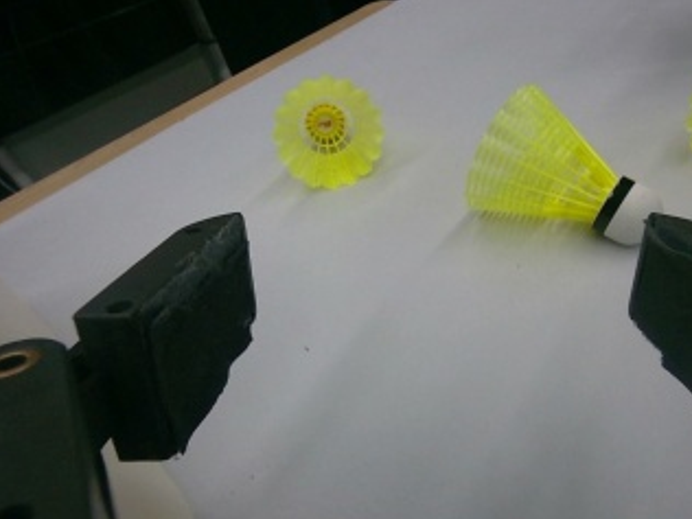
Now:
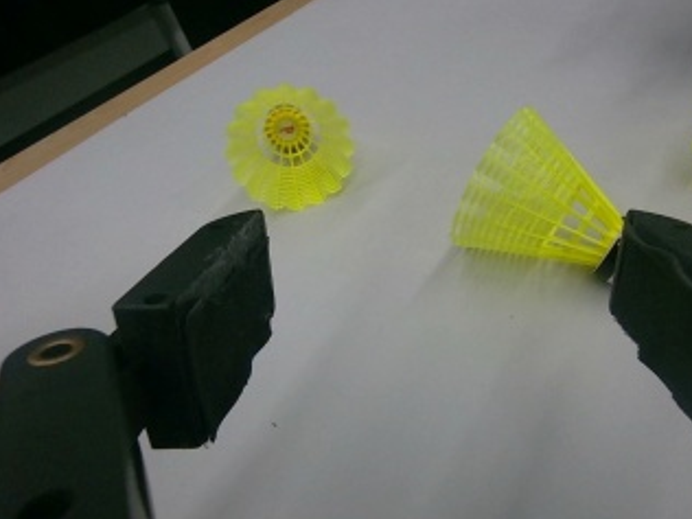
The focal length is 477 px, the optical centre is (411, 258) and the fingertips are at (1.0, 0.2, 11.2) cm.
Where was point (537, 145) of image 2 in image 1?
[540, 113]
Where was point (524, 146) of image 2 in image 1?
[529, 113]
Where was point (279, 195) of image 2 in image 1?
[316, 177]
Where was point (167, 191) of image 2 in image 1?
[218, 176]
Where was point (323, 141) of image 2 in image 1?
[356, 131]
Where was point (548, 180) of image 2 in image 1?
[549, 142]
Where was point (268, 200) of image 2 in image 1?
[306, 179]
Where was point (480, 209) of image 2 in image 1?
[490, 167]
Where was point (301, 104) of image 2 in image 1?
[338, 97]
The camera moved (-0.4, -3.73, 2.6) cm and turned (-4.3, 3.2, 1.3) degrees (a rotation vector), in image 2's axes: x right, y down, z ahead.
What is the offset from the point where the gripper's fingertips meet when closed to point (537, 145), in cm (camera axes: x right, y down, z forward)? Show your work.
In image 1: (540, 113)
Lens distortion: small
Without the rotation = (540, 113) rotated by (4.3, -3.2, -1.3) degrees = (511, 72)
Parallax in y = 72 - 145 = -73 px
Pixels from centre = 72 - 258 = -186 px
Depth = (focal length · move down - pixels from centre · move ahead) / parallax = (477 · (-3.73) - (-186) · 2.6) / (-73) = (-1779.21 - (-483.6)) / (-73) = -1295.61 / (-73) = 17.7 cm
Right of the camera = (x - centre x) · depth / focal length = (537 - 411) · 17.7 / 477 = 4.7 cm
Down from the camera = (y - centre y) · depth / focal length = (145 - 258) · 17.7 / 477 = -4.2 cm
Offset = (right, down, depth) - fingertips = (4.7, -4.2, 17.7) - (1.0, 0.2, 11.2) = (3.7, -4.4, 6.5) cm
Between the fingers? no
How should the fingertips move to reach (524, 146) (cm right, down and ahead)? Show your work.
In image 1: (529, 113)
Lens distortion: small
Without the rotation = (529, 113) rotated by (4.3, -3.2, -1.3) degrees = (500, 73)
Parallax in y = 73 - 146 = -73 px
Pixels from centre = 73 - 258 = -185 px
Depth = (focal length · move down - pixels from centre · move ahead) / parallax = (477 · (-3.73) - (-185) · 2.6) / (-73) = (-1779.21 - (-481)) / (-73) = -1298.21 / (-73) = 17.8 cm
Right of the camera = (x - centre x) · depth / focal length = (524 - 411) · 17.8 / 477 = 4.2 cm
Down from the camera = (y - centre y) · depth / focal length = (146 - 258) · 17.8 / 477 = -4.2 cm
Offset = (right, down, depth) - fingertips = (4.2, -4.2, 17.8) - (1.0, 0.2, 11.2) = (3.2, -4.4, 6.6) cm
Between the fingers? no
